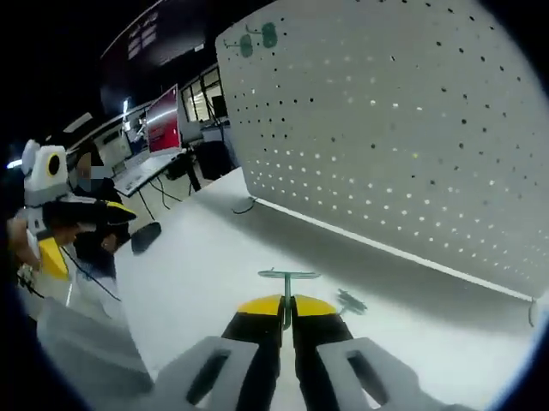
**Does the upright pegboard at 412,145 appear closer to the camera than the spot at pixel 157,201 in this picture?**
yep

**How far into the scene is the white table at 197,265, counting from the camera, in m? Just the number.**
0.275

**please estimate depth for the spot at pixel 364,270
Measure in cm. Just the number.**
22.6

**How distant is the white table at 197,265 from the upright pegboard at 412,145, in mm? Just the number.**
352

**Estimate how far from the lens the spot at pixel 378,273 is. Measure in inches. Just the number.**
8.5

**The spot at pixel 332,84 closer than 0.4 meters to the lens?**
yep

